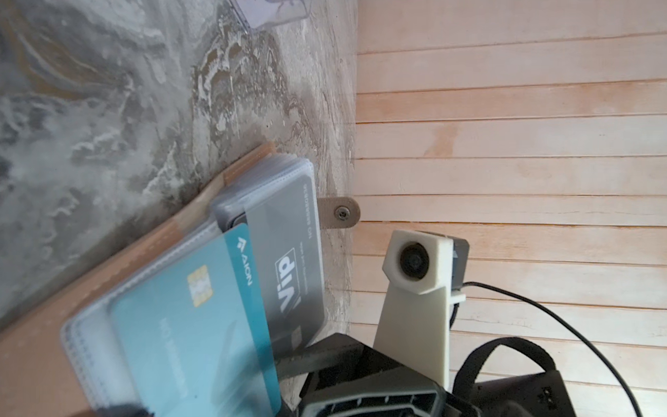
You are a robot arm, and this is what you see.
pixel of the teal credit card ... (204, 363)
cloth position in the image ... Cloth not visible
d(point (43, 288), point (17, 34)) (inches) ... 1.9
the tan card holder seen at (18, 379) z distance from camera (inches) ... 2.6
